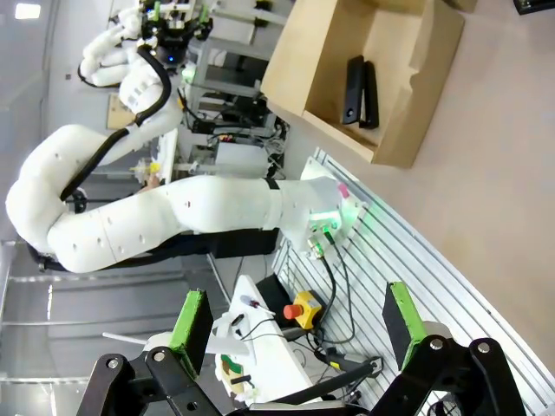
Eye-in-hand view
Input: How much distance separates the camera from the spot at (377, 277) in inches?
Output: Approx. 26.3 in.
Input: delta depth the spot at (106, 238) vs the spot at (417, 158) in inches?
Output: Approx. 3.4 in.
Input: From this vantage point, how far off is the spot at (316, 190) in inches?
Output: Approx. 29.1 in.
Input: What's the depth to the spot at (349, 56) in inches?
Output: Approx. 19.1 in.
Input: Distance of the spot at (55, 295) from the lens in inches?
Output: Approx. 108.6 in.
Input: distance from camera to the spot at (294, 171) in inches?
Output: Approx. 94.1 in.
